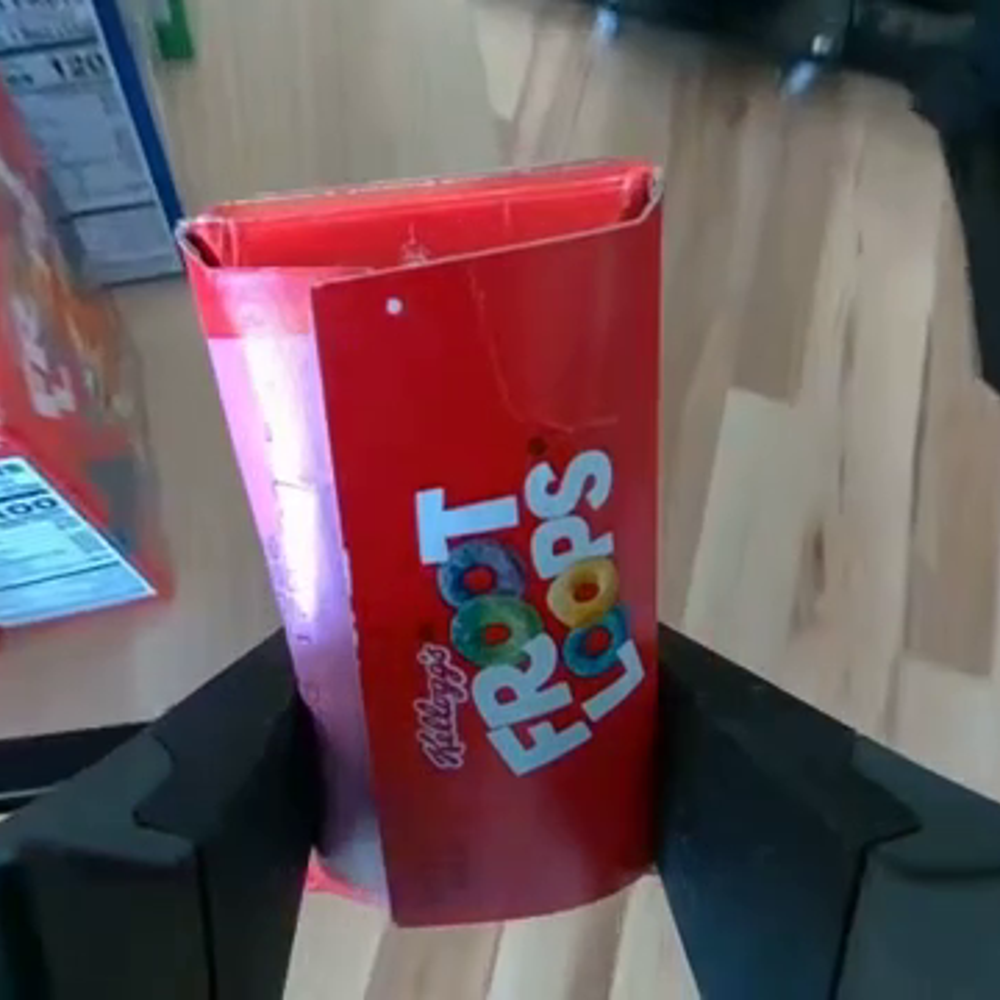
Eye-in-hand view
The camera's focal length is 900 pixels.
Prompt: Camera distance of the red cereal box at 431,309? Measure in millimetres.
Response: It's roughly 64 mm from the lens.

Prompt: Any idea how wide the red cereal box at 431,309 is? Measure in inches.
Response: Close to 1.3 in.

